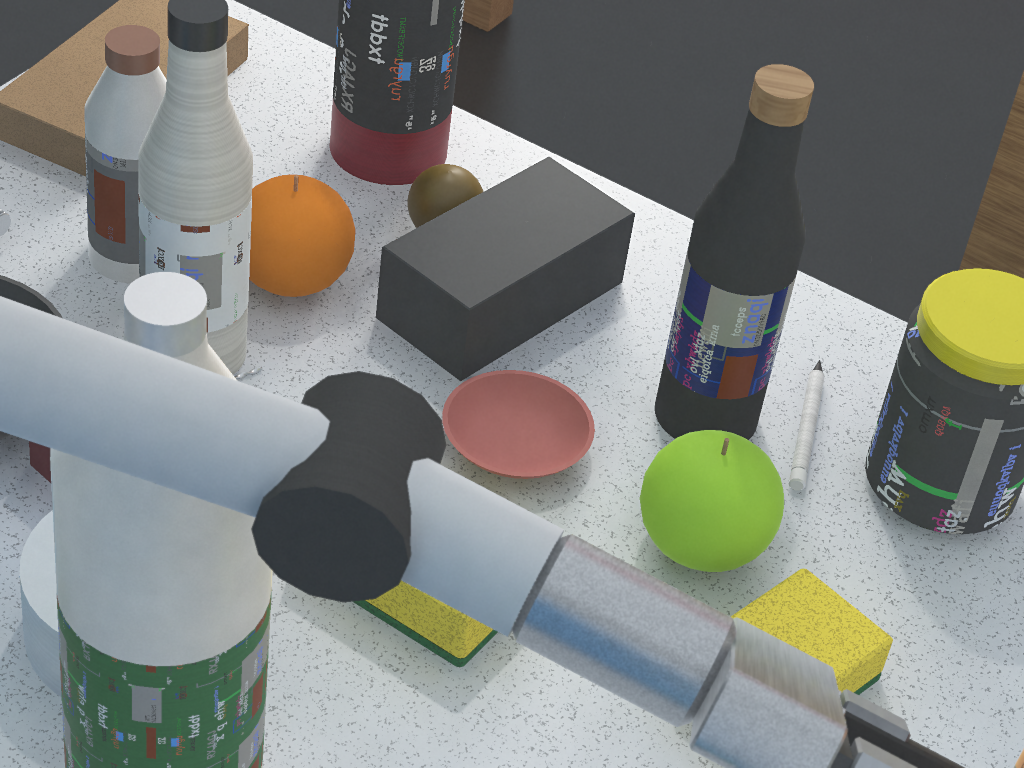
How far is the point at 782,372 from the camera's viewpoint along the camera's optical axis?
1.270m

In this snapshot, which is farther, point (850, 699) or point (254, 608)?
point (254, 608)

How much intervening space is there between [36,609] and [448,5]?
468mm

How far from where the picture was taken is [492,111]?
289.4 centimetres

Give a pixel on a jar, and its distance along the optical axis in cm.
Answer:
(955, 407), 112.0 cm

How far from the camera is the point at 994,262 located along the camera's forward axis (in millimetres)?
2577

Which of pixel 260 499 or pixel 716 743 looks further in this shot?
pixel 260 499

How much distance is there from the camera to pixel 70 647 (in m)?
0.879

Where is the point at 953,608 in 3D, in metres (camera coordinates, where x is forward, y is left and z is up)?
(1.145, -0.235, -0.119)

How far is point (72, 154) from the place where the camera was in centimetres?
132.6

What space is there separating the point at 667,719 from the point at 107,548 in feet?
0.786

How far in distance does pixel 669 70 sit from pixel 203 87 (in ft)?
6.508

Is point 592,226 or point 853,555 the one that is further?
point 592,226

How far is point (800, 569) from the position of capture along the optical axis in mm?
1111

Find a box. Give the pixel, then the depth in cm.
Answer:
(503,266), 122.6 cm

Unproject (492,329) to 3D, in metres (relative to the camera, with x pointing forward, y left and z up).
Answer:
(1.226, 0.011, 0.031)

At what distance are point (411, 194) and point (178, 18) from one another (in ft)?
0.888

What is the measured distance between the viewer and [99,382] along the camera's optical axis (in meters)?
0.679

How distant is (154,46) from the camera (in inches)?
46.43
